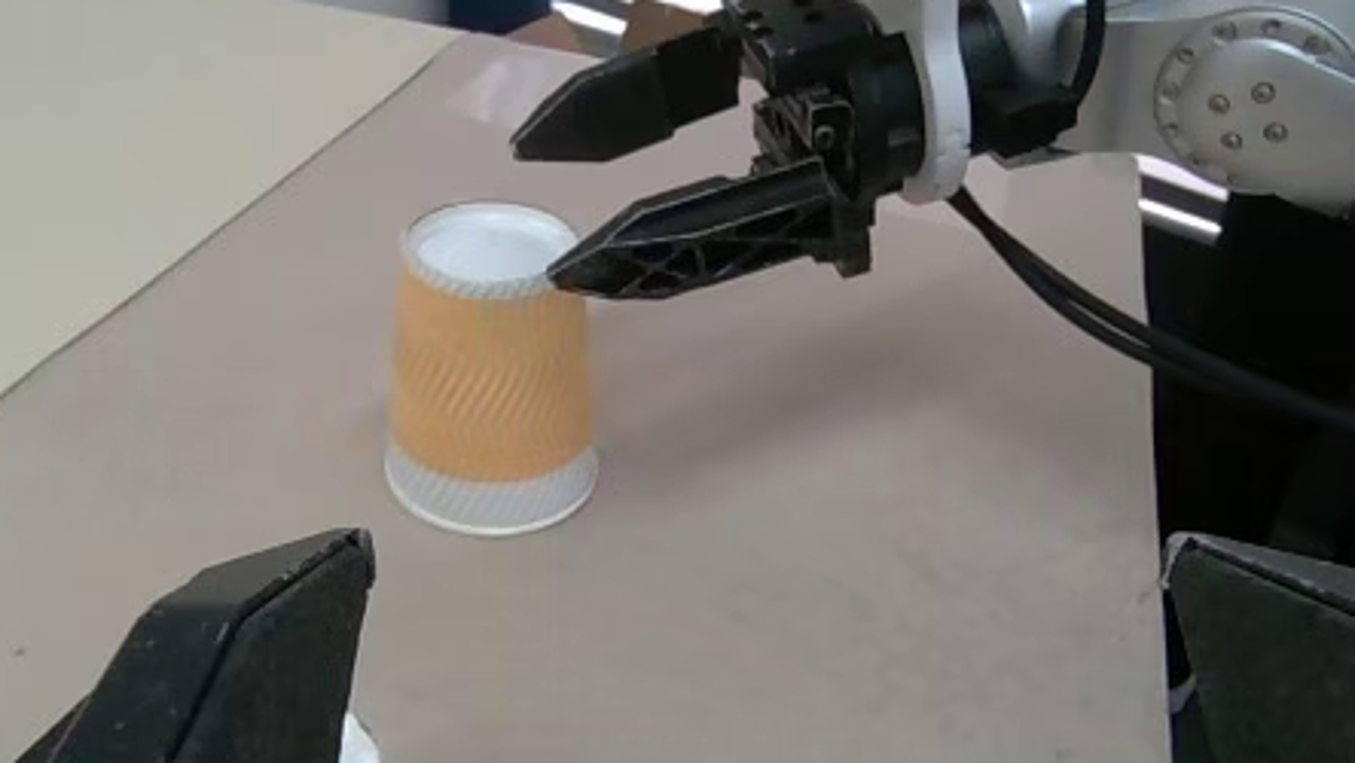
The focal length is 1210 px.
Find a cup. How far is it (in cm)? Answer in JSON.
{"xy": [492, 456], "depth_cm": 37.2}
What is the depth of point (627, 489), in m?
0.394
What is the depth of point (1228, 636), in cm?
9.4
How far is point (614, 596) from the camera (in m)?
0.356
